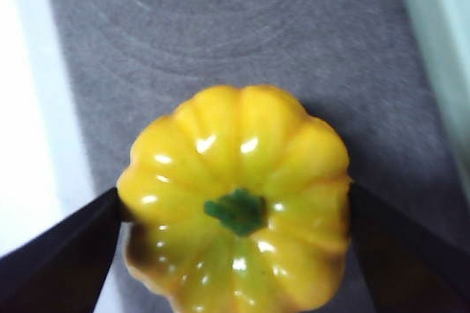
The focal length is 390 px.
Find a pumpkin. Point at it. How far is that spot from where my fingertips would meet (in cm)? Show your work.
Where the fingertips would meet: pixel (236, 199), depth ≈ 12.3 cm
Pumpkin: pixel (236, 150), depth ≈ 10.8 cm
Forward = object depth − fingertip depth = 10.8 − 12.3 = -1.5 cm
Right of the fingertips ≈ 0.0 cm
Down from the fingertips ≈ -1.7 cm
Distance = √(forward² + right² + down²) = √((-1.5)² + 0.0² + (-1.7)²) = 2.3 cm
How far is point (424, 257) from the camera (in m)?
0.080
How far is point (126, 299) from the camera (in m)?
0.175
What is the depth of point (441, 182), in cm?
16.9
